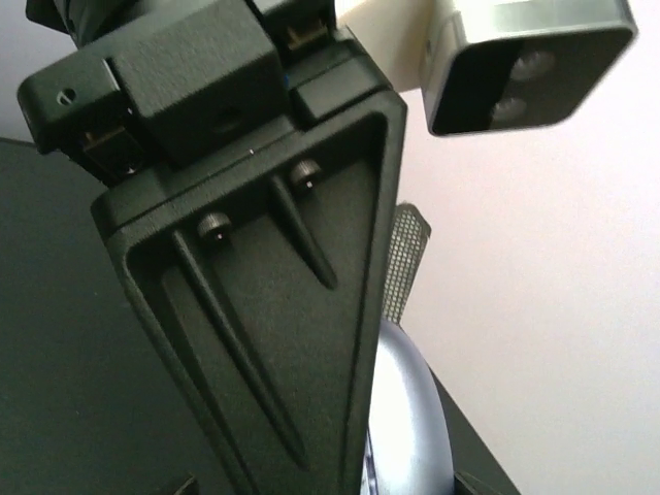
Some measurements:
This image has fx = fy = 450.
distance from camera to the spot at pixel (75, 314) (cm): 43.1
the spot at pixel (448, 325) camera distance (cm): 74.3
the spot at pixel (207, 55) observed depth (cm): 7.5
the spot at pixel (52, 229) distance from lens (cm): 48.9
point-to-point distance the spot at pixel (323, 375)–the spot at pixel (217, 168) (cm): 4.5
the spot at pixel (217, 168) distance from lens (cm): 8.6
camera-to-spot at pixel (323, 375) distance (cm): 8.7
